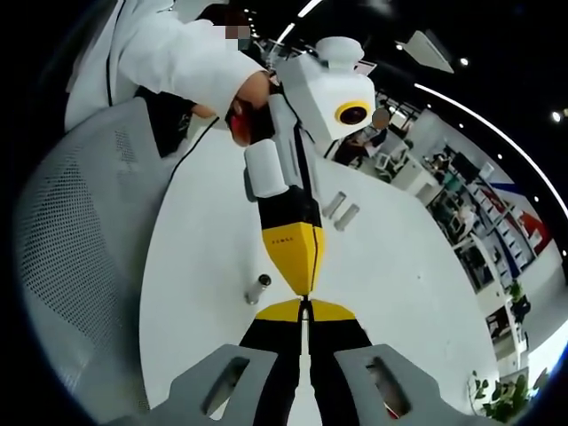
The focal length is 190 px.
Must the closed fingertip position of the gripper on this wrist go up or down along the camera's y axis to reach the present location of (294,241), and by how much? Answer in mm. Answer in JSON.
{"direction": "up", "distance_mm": 48}

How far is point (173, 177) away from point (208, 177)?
71 mm

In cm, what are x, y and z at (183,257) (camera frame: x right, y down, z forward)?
(-14.8, 5.4, 21.3)

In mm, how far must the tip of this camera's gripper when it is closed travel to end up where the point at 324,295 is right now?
160

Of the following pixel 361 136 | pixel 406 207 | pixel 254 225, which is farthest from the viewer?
pixel 361 136

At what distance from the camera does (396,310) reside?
0.994ft

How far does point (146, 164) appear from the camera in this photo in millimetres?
219

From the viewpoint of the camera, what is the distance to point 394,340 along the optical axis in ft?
0.822

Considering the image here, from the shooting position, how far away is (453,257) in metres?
0.661

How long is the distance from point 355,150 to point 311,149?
2.353 m

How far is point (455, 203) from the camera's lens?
3.250 m

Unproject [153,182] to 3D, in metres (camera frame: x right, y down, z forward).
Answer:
(-0.232, -0.056, 0.239)

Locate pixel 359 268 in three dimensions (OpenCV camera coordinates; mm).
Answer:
(125, 100, 343)

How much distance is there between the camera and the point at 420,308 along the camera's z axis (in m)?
0.333

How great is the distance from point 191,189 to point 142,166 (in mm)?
103

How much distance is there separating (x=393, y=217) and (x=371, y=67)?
568 millimetres

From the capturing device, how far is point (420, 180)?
278.2 centimetres

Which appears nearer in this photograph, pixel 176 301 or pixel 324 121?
pixel 324 121

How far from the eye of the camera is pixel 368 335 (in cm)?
24.4

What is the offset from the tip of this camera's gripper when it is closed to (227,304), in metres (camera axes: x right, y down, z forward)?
(-0.086, 0.045, 0.075)

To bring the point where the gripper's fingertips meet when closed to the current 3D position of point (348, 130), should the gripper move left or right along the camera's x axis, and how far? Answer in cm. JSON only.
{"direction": "right", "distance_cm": 4.1}

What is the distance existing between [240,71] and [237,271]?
23.0cm

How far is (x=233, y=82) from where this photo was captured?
11.9cm

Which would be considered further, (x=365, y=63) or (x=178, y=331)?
(x=365, y=63)

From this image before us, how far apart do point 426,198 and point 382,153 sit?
1.720 m

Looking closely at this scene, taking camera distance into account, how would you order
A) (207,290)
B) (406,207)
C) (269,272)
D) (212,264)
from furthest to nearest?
(406,207), (269,272), (212,264), (207,290)

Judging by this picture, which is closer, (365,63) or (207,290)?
(207,290)
